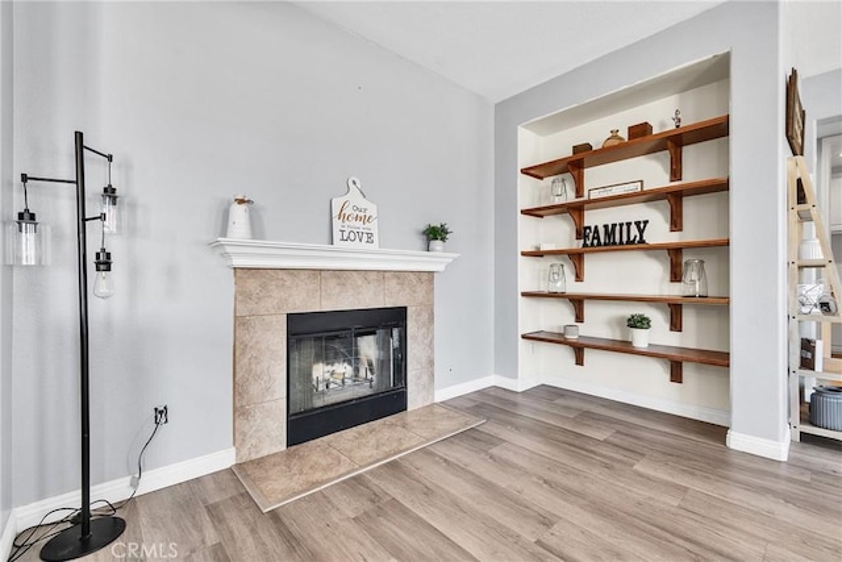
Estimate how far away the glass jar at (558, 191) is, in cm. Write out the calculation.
Opposite edges: (558, 176), (558, 203)
True span ≈ 23.0 cm
Span in the image = 203 - 176 = 27 px
Focal length ≈ 380 px
Depth = focal length * true span / span in the image = 380 * 23.0 / 27 = 323.7 cm
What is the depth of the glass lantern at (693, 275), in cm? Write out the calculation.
Opposite edges: (694, 258), (694, 297)
True span ≈ 26.8 cm
Span in the image = 297 - 258 = 39 px
Depth = focal length * true span / span in the image = 380 * 26.8 / 39 = 261.1 cm
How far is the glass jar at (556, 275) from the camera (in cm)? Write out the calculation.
Opposite edges: (557, 262), (556, 293)
True span ≈ 27.1 cm
Span in the image = sqrt((557 - 556)^2 + (293 - 262)^2) = 31 px
Depth = focal length * true span / span in the image = 380 * 27.1 / 31 = 332.2 cm
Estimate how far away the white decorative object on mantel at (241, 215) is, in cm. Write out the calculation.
Opposite edges: (240, 195), (238, 239)
True span ≈ 22.9 cm
Span in the image = sqrt((240 - 238)^2 + (239 - 195)^2) = 44 px
Depth = focal length * true span / span in the image = 380 * 22.9 / 44 = 197.8 cm
